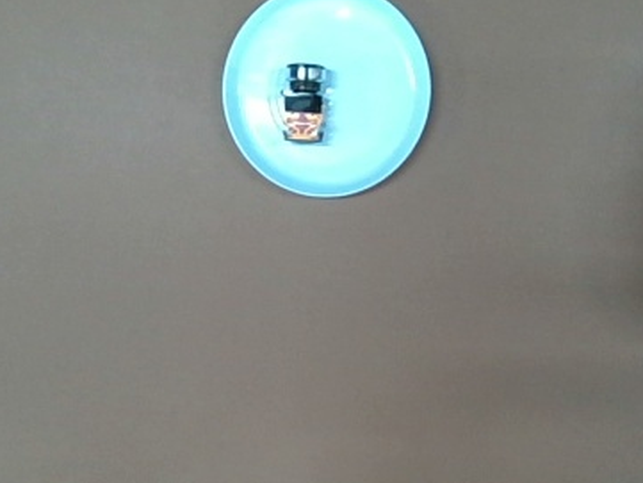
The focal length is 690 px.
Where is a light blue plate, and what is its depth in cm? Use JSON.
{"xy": [341, 27], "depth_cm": 61.5}
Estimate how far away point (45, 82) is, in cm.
64.8
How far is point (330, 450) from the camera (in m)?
0.697
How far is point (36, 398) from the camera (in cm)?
70.7
